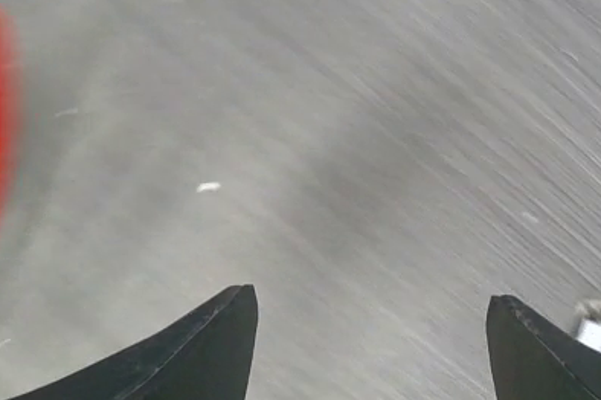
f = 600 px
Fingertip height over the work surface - 17.3 cm
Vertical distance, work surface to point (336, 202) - 0.0 cm
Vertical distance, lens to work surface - 32.0 cm
